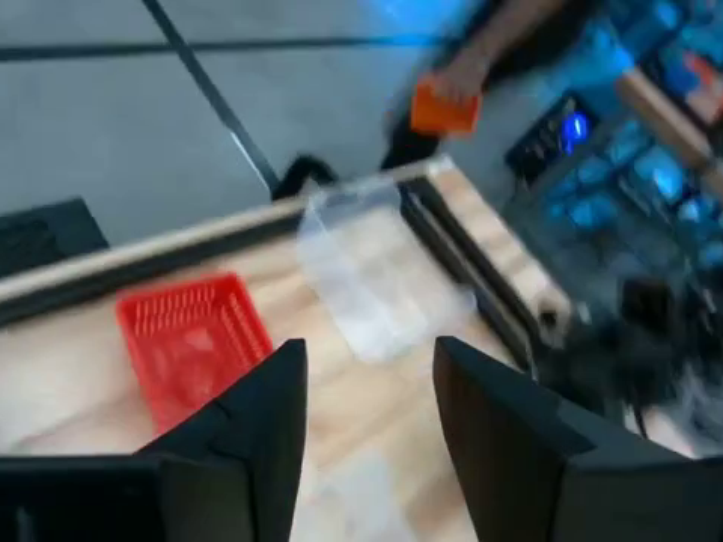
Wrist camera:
lens-to-pixel <184, 42> distance (metres): 2.0
lens-to-pixel <568, 312> distance (metres): 0.8
lens-to-pixel <683, 73> distance (metres): 1.7
lens-to-pixel <47, 73> distance (metres): 1.6
lens-to-pixel <155, 77> distance (metres): 1.8
